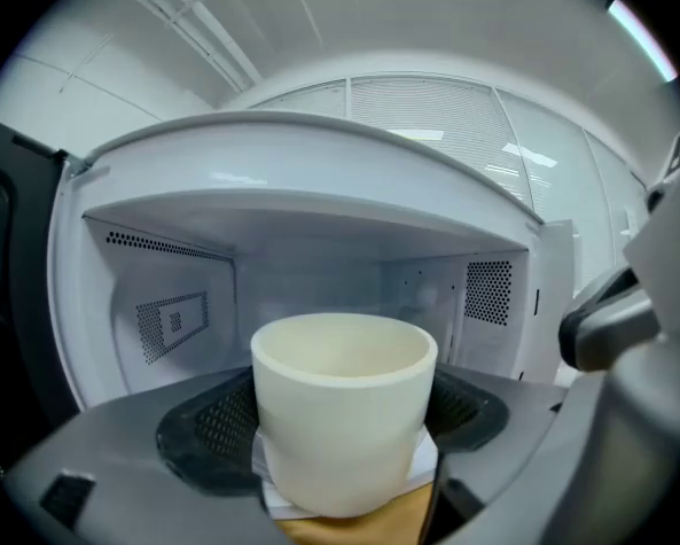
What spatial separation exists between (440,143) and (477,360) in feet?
0.626

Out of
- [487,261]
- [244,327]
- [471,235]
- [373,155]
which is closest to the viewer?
[373,155]

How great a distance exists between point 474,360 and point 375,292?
23.1 centimetres

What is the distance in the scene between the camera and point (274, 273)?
0.309 meters

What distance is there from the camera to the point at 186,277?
0.173 m

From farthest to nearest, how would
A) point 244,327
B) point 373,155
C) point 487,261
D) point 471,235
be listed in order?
point 244,327
point 487,261
point 471,235
point 373,155

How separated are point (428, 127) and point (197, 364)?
318 mm

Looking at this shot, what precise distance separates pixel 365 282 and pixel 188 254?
29.7 centimetres

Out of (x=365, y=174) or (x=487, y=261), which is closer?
(x=365, y=174)

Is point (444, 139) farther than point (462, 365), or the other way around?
point (462, 365)

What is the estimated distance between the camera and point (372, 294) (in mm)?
355

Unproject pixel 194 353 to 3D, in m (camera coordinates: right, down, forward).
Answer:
(-0.193, 0.106, 0.175)

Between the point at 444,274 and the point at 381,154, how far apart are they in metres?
0.181

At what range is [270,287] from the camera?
30.8 centimetres

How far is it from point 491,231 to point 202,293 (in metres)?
0.328

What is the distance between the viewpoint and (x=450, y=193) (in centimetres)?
7.2

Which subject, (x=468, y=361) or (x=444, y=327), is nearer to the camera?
(x=468, y=361)

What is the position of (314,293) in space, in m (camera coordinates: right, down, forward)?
(-0.049, 0.040, 0.330)

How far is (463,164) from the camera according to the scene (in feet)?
0.236

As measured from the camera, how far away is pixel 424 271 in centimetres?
23.0

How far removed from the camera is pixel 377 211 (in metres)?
0.071

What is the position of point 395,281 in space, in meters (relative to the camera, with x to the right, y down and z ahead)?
(0.100, 0.016, 0.305)

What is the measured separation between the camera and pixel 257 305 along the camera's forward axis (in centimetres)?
30.3
